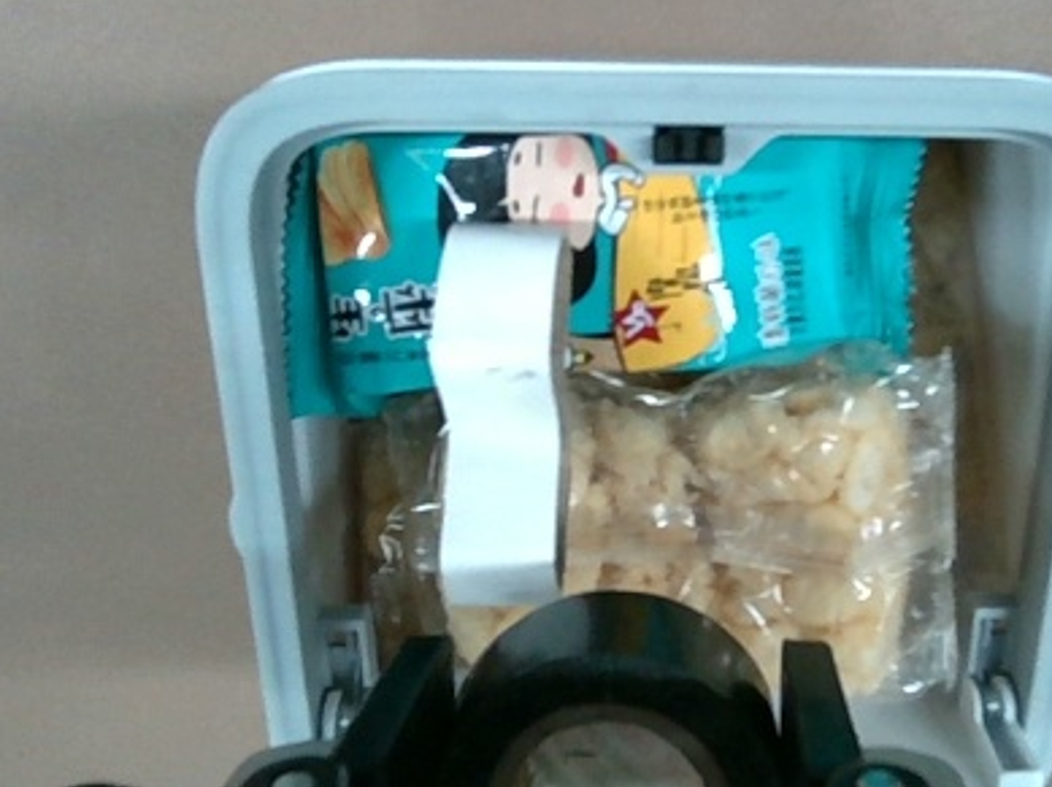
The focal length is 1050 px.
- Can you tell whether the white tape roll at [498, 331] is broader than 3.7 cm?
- no
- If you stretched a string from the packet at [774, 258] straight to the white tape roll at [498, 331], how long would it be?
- Measured point to point, the packet at [774, 258] and the white tape roll at [498, 331] are 4.7 cm apart.
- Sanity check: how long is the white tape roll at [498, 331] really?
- The length of the white tape roll at [498, 331] is about 5.9 cm.
